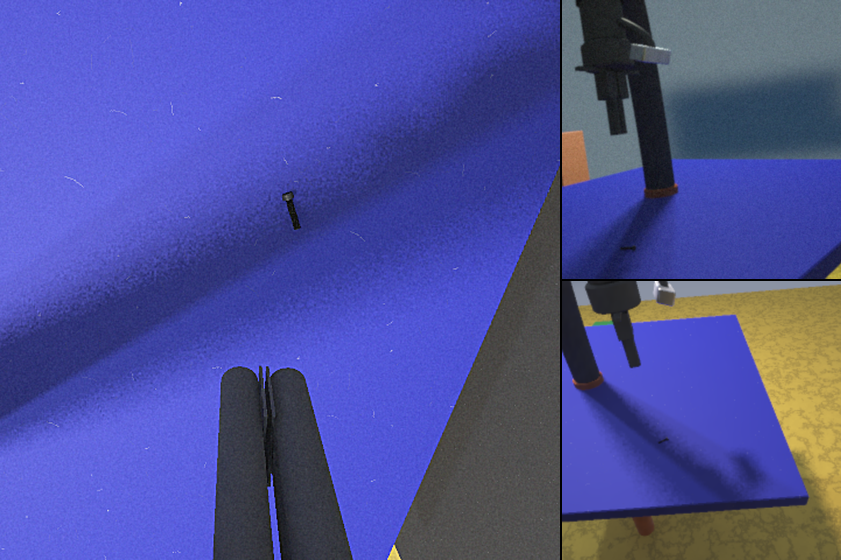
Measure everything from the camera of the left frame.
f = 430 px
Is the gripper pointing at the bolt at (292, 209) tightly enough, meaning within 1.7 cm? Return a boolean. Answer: false
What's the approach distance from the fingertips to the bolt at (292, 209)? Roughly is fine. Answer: 7 in
